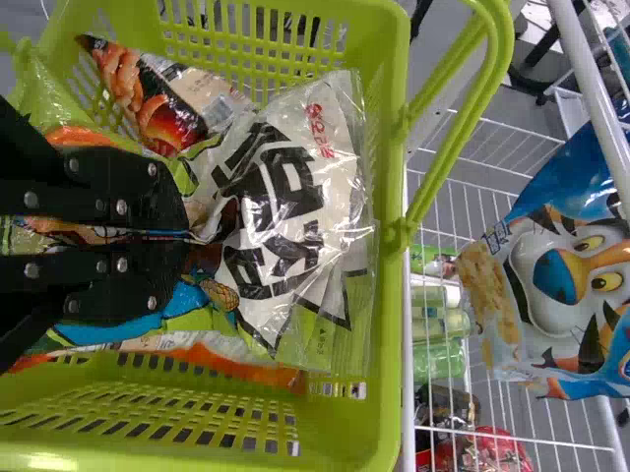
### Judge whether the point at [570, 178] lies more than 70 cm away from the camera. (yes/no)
no

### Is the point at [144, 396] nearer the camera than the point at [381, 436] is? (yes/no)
no

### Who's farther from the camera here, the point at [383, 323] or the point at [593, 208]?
the point at [593, 208]

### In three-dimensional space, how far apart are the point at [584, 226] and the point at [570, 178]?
5.2 cm

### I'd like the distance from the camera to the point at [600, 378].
33.3 cm

